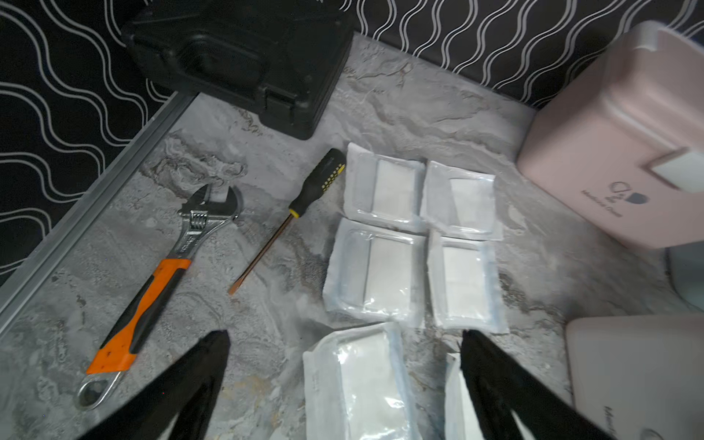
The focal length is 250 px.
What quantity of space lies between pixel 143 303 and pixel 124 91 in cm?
23.1

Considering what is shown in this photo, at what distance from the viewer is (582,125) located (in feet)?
0.938

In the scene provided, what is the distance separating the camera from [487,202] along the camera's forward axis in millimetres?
338

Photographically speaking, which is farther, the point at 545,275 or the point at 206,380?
the point at 545,275

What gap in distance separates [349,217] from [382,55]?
303 mm

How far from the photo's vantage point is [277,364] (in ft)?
0.756

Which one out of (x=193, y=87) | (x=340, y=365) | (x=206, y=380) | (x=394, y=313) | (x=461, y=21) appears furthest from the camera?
(x=461, y=21)

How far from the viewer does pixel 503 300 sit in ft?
0.970

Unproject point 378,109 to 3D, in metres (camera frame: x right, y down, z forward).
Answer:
(0.051, -0.144, 0.384)

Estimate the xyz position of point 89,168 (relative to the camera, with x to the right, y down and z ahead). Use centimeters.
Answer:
(-28.1, -4.0, 26.9)

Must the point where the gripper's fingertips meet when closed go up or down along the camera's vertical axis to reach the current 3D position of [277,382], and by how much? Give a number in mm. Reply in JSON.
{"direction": "down", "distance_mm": 99}

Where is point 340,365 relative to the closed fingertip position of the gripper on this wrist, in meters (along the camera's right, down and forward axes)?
(-0.006, 0.091, 0.141)

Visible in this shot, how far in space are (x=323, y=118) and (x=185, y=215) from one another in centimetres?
21.2

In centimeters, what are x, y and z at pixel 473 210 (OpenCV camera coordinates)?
(17.1, 0.2, 33.0)

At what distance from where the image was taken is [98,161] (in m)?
0.276

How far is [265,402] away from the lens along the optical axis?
0.715 ft

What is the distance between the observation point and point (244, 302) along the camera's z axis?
9.70 inches

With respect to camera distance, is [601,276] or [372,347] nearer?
[372,347]

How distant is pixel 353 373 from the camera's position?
23.7 centimetres

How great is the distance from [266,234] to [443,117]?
0.324 m

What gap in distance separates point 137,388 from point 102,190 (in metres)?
0.198

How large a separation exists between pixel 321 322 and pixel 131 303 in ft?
0.576

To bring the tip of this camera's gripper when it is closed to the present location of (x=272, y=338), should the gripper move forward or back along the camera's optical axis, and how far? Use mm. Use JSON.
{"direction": "forward", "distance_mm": 143}

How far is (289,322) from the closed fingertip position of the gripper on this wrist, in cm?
17.1

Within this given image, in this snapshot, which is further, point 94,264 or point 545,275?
point 545,275

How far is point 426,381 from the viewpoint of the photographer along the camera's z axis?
24.6 cm

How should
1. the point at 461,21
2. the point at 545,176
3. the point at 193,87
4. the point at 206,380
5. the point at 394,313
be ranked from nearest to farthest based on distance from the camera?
the point at 206,380 < the point at 394,313 < the point at 193,87 < the point at 545,176 < the point at 461,21
